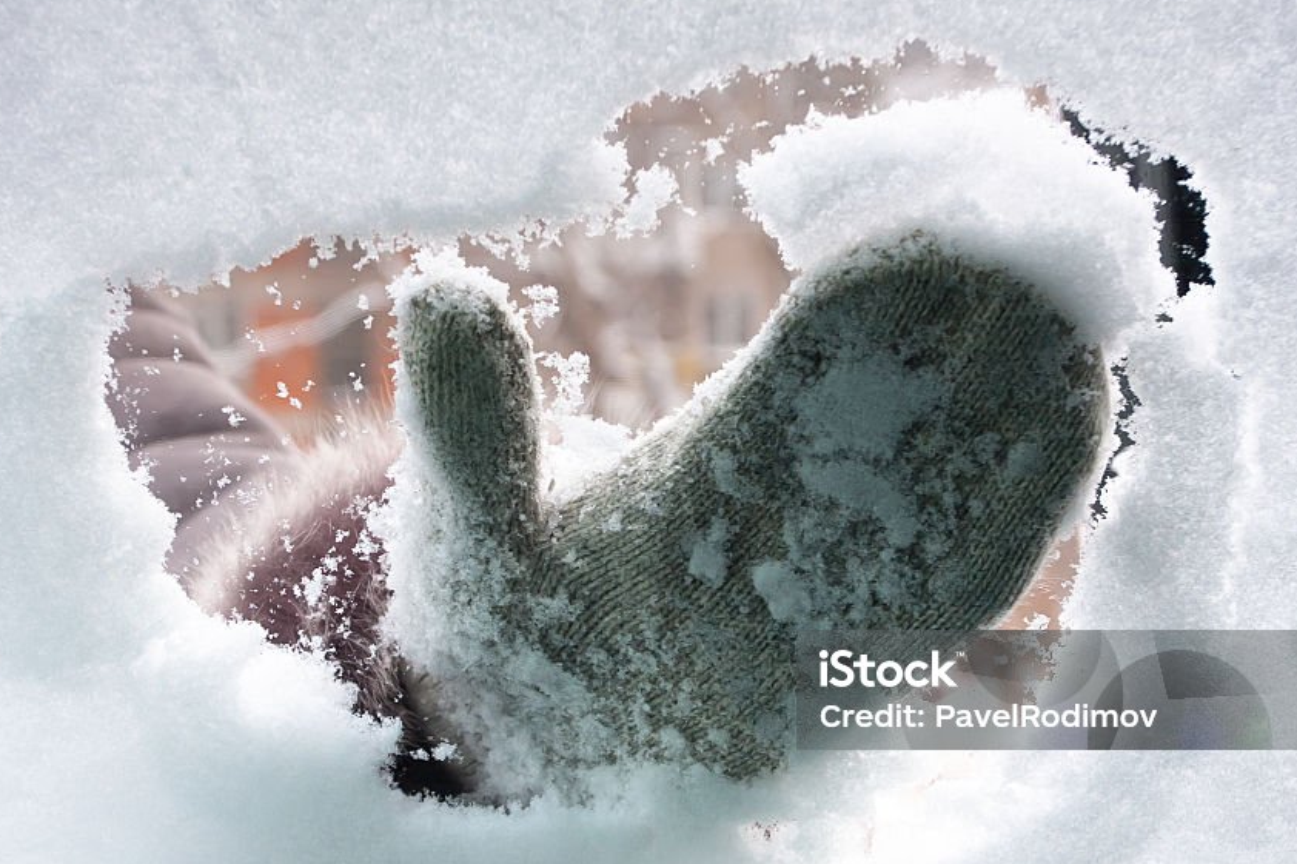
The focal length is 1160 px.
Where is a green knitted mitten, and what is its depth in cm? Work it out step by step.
Position in the image: (732, 512)
Edges: (398, 632), (1105, 379)
Size in the image = sqrt((1105 - 398)**2 + (632 - 379)**2) = 751 px
Physical size ~ 21.0 cm
Depth = focal length * physical size / size in the image = 1160 * 21.0 / 751 = 32.4 cm
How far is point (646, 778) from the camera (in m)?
0.366
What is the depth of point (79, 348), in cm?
35.7
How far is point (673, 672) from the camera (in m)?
0.350
